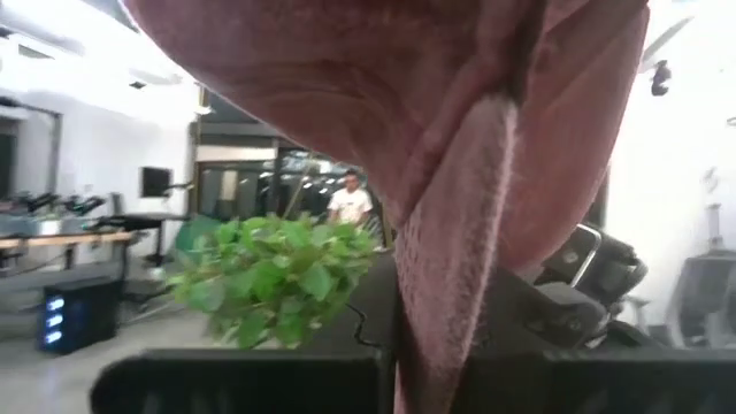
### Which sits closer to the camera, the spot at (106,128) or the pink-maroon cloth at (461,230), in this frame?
The pink-maroon cloth at (461,230).

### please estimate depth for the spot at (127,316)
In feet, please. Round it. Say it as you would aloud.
Eleven feet.

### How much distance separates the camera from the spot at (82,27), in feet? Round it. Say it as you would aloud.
Twelve feet.

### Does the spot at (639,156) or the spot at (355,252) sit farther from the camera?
The spot at (639,156).

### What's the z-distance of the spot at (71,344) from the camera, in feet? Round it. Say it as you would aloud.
Nine feet.

